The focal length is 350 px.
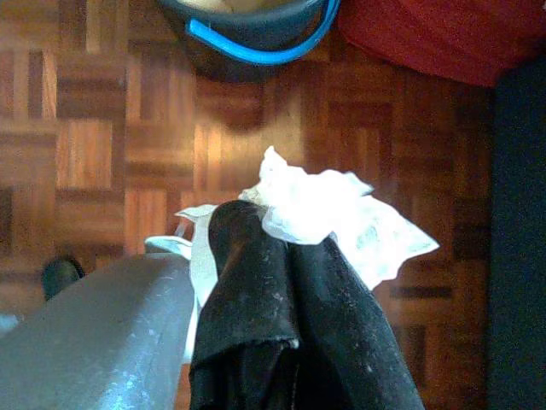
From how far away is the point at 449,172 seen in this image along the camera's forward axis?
0.71m

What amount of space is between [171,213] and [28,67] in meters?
0.37

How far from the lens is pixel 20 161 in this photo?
2.065 feet

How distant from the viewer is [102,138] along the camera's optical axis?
64.1 centimetres

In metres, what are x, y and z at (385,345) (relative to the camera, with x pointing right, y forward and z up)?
(0.018, 0.056, -0.023)

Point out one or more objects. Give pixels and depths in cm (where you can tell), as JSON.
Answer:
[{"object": "bin", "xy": [248, 31], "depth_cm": 39.9}, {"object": "crumpled white tissue", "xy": [329, 214]}]

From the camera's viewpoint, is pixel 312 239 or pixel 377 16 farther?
pixel 377 16

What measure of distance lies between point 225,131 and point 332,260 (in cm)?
62.4

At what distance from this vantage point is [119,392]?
0.10 metres

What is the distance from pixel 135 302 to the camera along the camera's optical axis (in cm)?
15.1

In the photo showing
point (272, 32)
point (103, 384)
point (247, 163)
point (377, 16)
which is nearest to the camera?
point (103, 384)

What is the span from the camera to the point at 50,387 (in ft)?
0.34

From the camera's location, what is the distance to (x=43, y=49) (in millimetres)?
632

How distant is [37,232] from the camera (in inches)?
24.98

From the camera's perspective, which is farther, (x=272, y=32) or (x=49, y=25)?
(x=49, y=25)

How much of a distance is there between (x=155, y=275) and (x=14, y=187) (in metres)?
0.61

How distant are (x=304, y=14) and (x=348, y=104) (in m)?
0.29

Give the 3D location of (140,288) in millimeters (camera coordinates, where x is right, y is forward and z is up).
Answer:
(-63, 165, -41)
